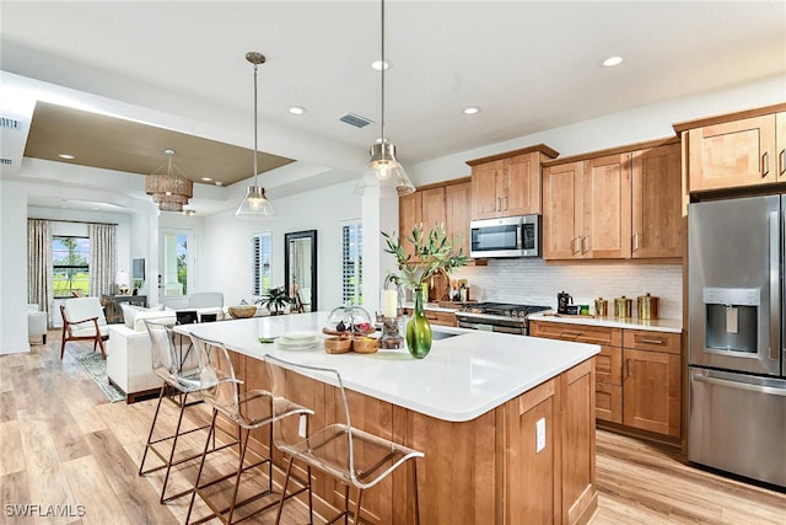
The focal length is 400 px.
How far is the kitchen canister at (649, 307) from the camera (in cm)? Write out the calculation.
Opposite edges: (647, 293), (647, 320)
Actual size ~ 24.1 cm
Size in pixels = 320 - 293 = 27 px
Distance from the camera = focal length * actual size / size in pixels = 400 * 24.1 / 27 = 357.0 cm
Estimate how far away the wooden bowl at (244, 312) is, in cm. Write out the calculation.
Opposite edges: (228, 312), (256, 310)
Actual size ~ 33.3 cm
Size in pixels = sqrt((256 - 228)**2 + (312 - 310)**2) = 28 px
Distance from the camera = focal length * actual size / size in pixels = 400 * 33.3 / 28 = 475.7 cm
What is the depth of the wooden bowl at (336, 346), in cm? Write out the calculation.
Opposite edges: (323, 345), (352, 345)
Actual size ~ 15.7 cm
Size in pixels = 352 - 323 = 29 px
Distance from the camera = focal length * actual size / size in pixels = 400 * 15.7 / 29 = 216.6 cm
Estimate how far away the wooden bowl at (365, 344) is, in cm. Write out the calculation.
Opposite edges: (352, 344), (379, 344)
Actual size ~ 14.9 cm
Size in pixels = 379 - 352 = 27 px
Distance from the camera = focal length * actual size / size in pixels = 400 * 14.9 / 27 = 220.7 cm
